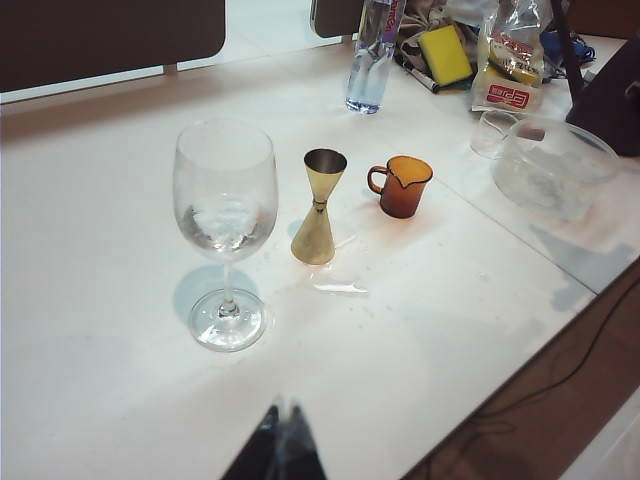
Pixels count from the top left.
What depth would a depth sensor at the camera report for the snack bag @ (510,60)? (in inches) Leave out the unit.
Answer: 31.9
How far is the small puddle @ (341,286) from where the picture was taken? (in inches) Leave out the unit.
Answer: 19.5
How far does the yellow sponge @ (444,53) lie from the point of view of this shot? (in inches) Leave out the unit.
Answer: 34.1
Q: distance between the snack bag @ (510,60) and the small puddle @ (341,286)? (in inches) Leave out the unit.
Answer: 22.7
Length of the straight line joining point (485,71) and the yellow sponge @ (444,53)? (in inches) Leave out the unit.
Answer: 4.2
depth from camera for point (222,219)
(in inches) Leave out the unit.
Answer: 12.5
